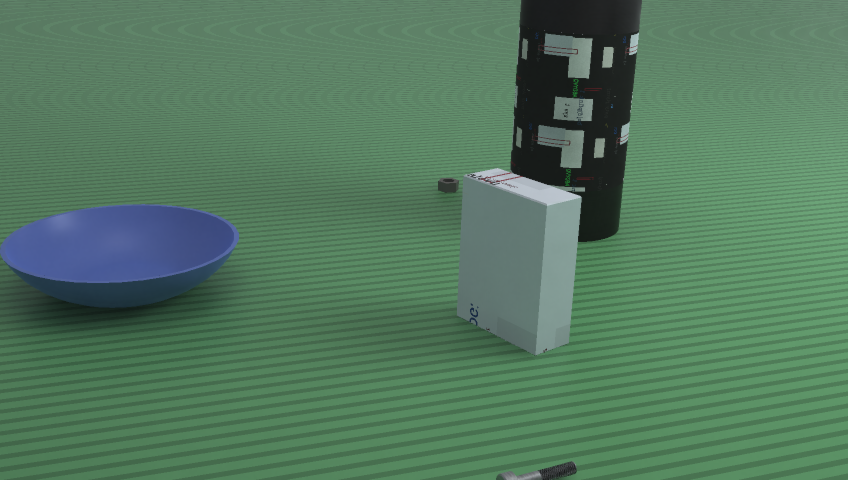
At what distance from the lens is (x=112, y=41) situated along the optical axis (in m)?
1.551

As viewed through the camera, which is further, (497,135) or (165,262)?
(497,135)

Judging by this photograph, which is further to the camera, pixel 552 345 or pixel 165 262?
pixel 165 262

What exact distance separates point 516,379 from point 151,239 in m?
0.292

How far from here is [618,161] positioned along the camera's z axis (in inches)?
29.99

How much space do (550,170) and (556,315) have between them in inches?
7.61

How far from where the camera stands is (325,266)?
70.4cm

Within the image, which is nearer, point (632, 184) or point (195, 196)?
point (195, 196)

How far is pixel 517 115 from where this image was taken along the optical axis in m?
0.767

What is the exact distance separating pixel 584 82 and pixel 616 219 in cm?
11.7

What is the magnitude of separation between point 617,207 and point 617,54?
12.1cm

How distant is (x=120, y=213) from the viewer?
0.710 m

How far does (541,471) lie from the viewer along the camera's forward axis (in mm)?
455

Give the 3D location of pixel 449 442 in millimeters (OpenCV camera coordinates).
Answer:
(12, 98, 492)

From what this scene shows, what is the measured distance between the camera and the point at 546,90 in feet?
2.414

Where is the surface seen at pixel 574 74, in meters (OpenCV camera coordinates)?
(0.107, -0.118, 0.724)

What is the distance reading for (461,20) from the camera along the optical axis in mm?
1898
